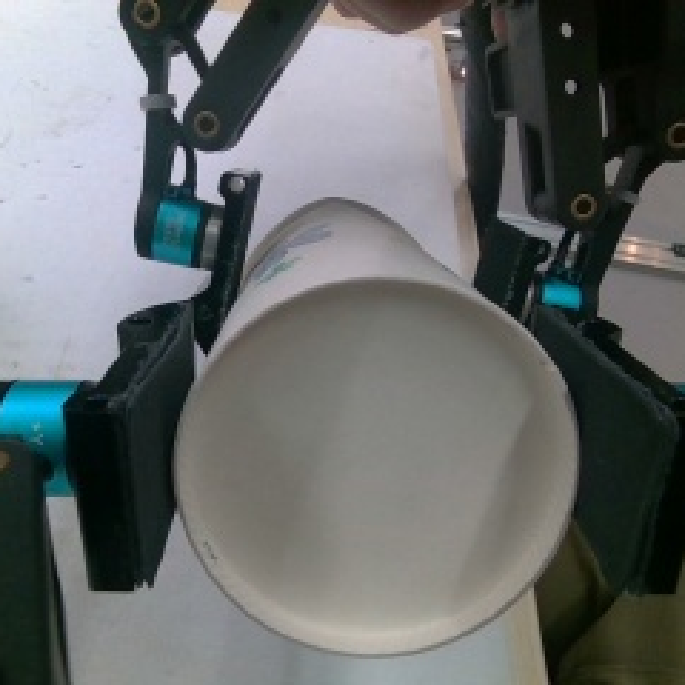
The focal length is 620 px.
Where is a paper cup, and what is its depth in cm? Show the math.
Location: (378, 443)
Edges: (286, 636), (462, 284)
Size in the image = √((462 − 286)² + (636 − 284)²) = 394 px
True size ≈ 5.3 cm
Distance = focal length × true size ÷ size in the image = 620 × 5.3 ÷ 394 = 8.3 cm
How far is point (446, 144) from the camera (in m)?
0.358
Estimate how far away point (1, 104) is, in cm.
34.2
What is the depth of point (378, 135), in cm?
35.7
